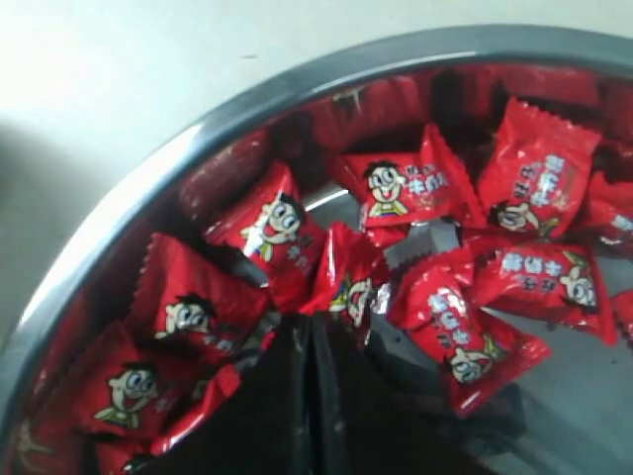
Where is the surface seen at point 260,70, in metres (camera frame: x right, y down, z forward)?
(-0.017, -0.047, 0.155)

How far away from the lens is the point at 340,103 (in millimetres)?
111

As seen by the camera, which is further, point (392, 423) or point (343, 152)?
point (343, 152)

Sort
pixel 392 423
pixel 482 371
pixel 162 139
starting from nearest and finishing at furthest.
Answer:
pixel 392 423, pixel 482 371, pixel 162 139

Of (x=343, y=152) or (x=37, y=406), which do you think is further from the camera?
(x=343, y=152)

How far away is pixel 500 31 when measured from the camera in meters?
0.108

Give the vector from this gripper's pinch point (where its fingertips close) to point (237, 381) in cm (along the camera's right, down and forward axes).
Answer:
(-1.9, 0.9, 0.4)

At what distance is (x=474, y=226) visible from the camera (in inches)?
5.14

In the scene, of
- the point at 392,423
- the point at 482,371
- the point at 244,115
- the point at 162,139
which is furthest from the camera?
the point at 162,139

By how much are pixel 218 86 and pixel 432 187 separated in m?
0.077

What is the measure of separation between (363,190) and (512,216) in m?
0.041

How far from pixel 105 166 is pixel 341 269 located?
8.5cm

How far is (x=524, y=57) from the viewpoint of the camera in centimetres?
10.8

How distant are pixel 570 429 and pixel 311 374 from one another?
0.084 meters

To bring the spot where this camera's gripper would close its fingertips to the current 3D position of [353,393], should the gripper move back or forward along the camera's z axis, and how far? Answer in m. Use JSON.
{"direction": "back", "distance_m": 0.040}

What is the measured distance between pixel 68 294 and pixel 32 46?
3.93 inches

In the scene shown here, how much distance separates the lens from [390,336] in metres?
0.133

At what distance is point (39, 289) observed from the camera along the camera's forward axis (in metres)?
0.104

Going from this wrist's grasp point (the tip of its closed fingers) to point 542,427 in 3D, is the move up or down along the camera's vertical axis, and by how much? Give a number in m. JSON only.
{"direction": "down", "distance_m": 0.025}

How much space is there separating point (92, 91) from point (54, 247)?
5.1 centimetres

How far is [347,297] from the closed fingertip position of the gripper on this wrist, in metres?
0.015

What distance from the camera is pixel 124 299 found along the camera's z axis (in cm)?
11.7

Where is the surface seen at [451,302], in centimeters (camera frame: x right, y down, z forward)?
(3.5, 2.1, 12.5)

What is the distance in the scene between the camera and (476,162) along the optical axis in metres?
0.136

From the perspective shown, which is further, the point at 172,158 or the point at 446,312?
the point at 446,312

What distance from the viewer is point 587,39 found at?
0.109 meters

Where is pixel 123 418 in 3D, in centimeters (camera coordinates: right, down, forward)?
(-4.5, 4.7, 11.6)
